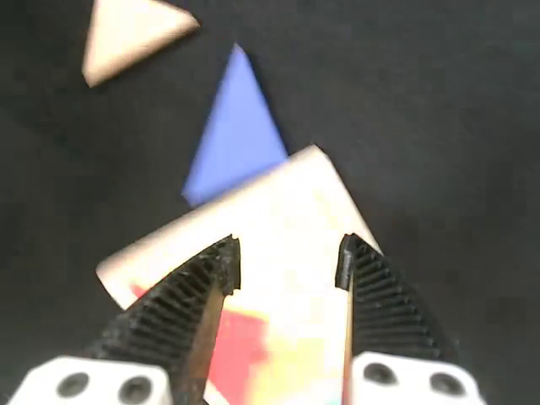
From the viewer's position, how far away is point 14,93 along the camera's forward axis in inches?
6.18

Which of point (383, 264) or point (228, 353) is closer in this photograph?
point (383, 264)

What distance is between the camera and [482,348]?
0.687ft

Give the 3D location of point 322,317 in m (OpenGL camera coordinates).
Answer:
(0.030, -0.062, -0.197)

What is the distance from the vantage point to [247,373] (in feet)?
0.68

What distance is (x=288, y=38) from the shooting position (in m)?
0.15

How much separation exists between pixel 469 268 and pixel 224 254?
13.7 cm

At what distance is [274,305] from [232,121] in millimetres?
95

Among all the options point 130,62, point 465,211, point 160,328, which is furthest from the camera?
point 465,211

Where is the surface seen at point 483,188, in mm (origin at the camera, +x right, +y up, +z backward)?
(100, 4, -177)

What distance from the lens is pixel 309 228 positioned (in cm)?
18.0

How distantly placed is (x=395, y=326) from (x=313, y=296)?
10.4 cm

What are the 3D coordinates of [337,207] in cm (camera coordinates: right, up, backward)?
(3.3, -0.5, -17.6)

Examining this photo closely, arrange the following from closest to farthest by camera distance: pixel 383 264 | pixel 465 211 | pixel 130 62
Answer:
pixel 383 264 → pixel 130 62 → pixel 465 211

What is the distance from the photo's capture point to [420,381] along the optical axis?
7.3 cm

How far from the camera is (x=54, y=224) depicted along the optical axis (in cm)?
17.8

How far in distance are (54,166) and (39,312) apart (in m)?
0.08

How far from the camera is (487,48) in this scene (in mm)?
156

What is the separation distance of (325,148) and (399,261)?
0.07m

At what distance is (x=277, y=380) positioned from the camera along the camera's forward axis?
0.686 feet

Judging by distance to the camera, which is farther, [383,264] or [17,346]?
[17,346]

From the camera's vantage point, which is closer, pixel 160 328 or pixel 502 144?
pixel 160 328

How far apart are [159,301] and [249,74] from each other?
97 millimetres
